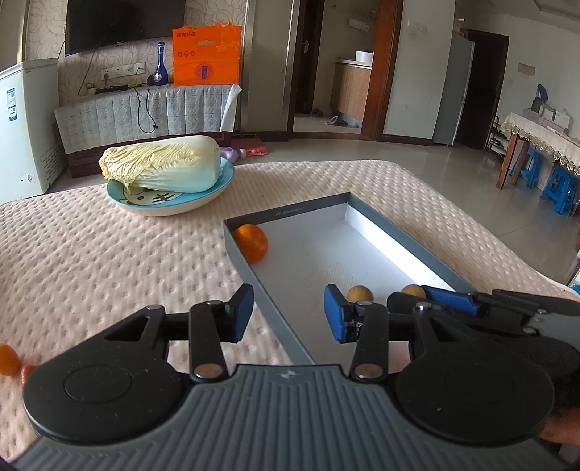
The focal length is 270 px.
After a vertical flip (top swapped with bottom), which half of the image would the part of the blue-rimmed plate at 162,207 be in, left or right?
Left.

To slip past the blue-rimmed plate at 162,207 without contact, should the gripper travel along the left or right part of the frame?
Right.

